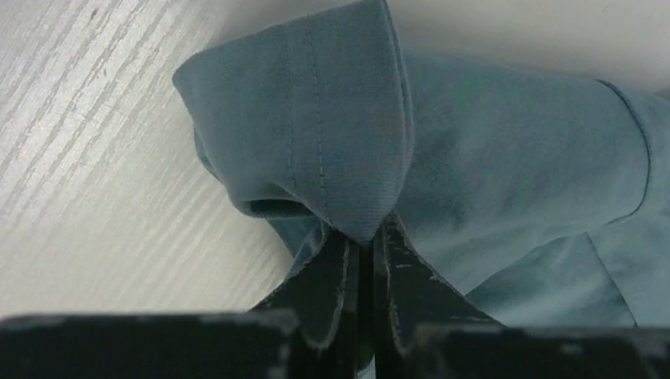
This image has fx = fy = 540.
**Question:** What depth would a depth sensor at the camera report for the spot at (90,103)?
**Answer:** 17.3cm

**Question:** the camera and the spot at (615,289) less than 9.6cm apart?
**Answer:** no

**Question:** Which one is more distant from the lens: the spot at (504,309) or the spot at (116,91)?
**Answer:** the spot at (504,309)

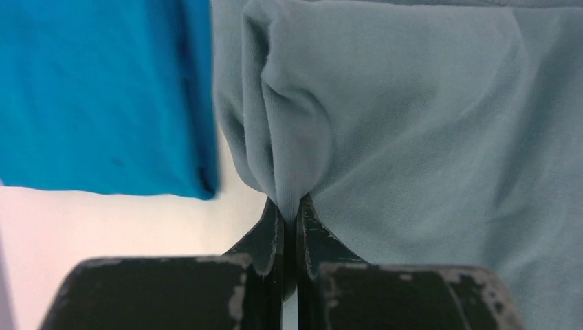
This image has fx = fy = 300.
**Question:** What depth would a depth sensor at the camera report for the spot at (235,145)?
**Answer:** 15.9cm

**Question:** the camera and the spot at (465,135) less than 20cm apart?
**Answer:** yes

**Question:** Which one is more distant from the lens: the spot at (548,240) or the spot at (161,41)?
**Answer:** the spot at (161,41)

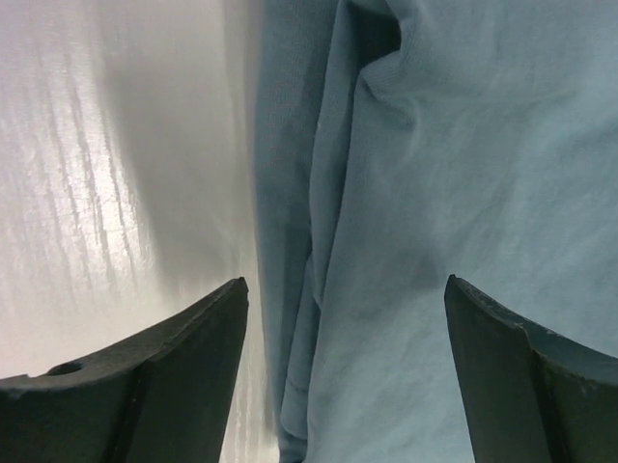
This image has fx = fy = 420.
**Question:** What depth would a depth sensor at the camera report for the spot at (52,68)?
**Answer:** 11.4cm

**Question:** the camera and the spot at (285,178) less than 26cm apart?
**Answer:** yes

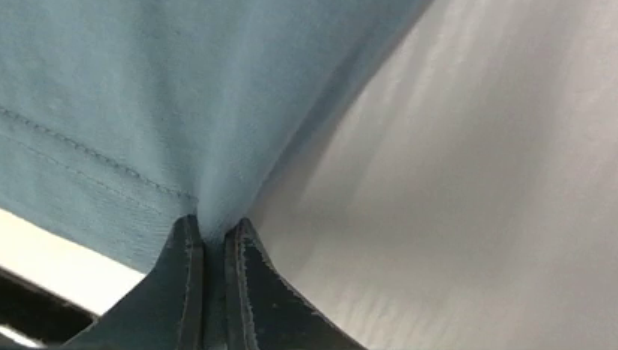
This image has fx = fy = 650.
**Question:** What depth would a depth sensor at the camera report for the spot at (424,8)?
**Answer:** 12.5cm

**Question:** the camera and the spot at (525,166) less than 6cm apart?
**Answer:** no

